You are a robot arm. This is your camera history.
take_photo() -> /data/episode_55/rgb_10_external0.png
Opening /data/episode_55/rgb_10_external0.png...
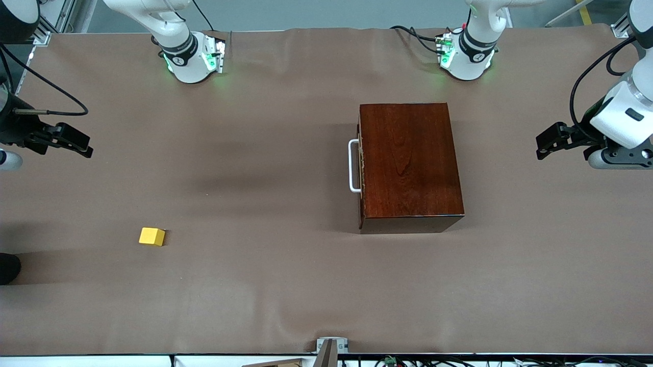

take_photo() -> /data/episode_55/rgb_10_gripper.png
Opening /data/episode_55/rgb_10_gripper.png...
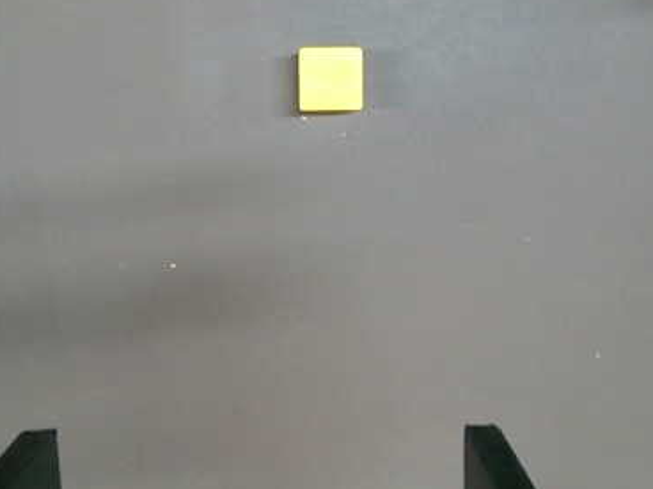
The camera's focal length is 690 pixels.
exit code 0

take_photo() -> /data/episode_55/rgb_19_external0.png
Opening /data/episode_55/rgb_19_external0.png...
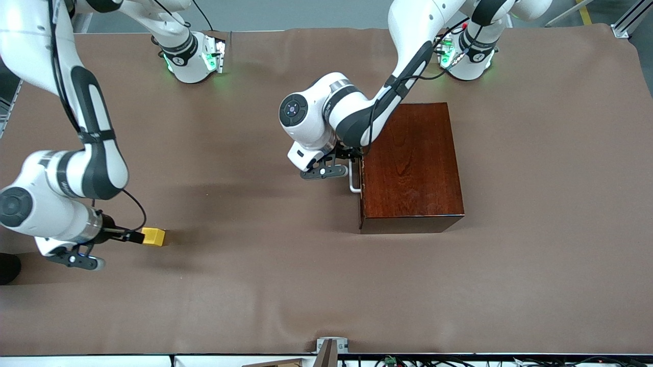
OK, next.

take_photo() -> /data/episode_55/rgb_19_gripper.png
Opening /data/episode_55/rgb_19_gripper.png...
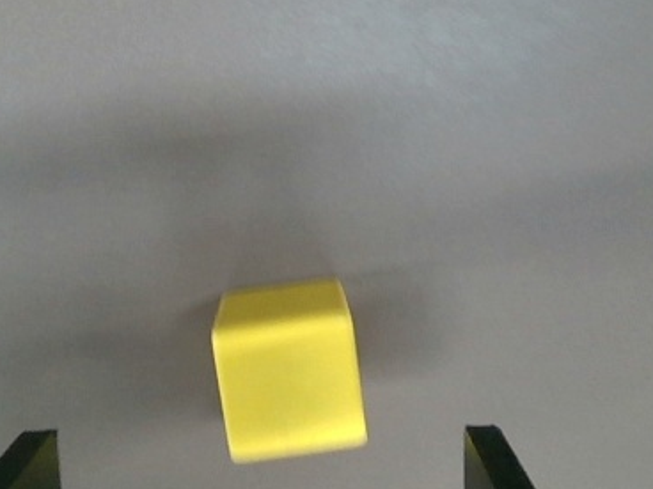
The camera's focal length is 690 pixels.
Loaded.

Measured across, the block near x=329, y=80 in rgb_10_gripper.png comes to five centimetres.
